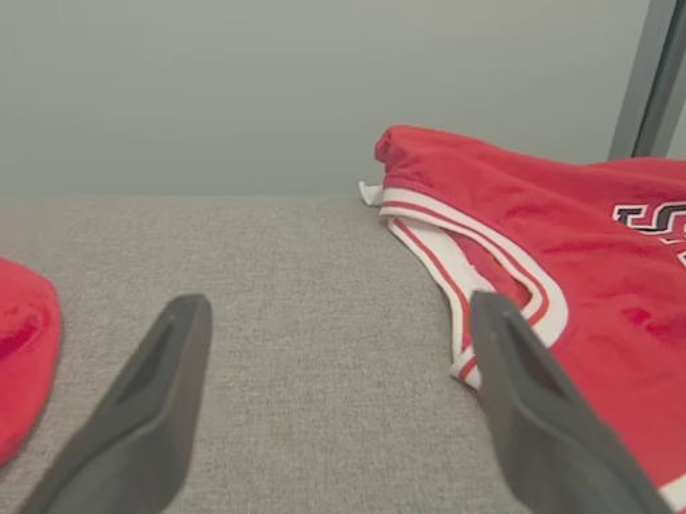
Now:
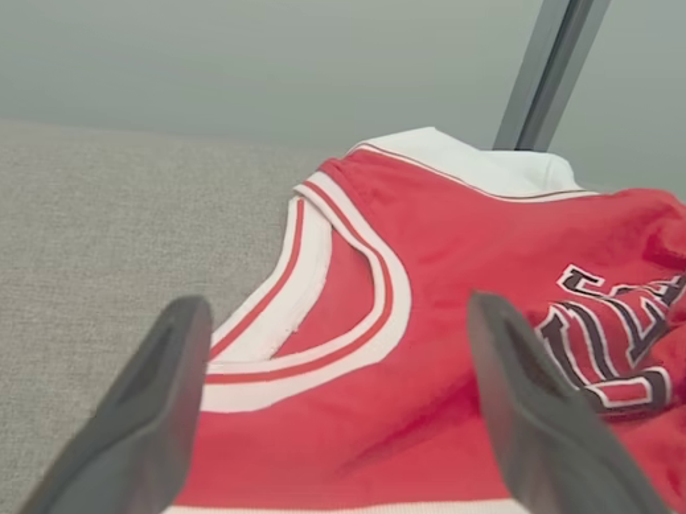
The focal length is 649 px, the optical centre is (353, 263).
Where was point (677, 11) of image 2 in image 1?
out of view
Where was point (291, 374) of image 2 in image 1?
hidden
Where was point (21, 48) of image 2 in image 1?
[146, 127]
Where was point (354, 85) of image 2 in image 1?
[459, 126]
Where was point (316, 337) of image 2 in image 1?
hidden
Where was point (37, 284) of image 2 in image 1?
[224, 350]
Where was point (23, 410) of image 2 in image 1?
[239, 471]
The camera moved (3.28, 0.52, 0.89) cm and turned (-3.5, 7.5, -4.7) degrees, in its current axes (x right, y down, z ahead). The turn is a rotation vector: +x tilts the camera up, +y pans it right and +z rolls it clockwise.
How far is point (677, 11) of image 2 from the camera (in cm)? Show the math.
Same point in image 1: out of view, so can't triangulate
Estimated depth ~ 66.7 cm
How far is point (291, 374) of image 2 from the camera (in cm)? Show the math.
Same point in image 1: hidden, so can't triangulate
Estimated depth ~ 21.7 cm
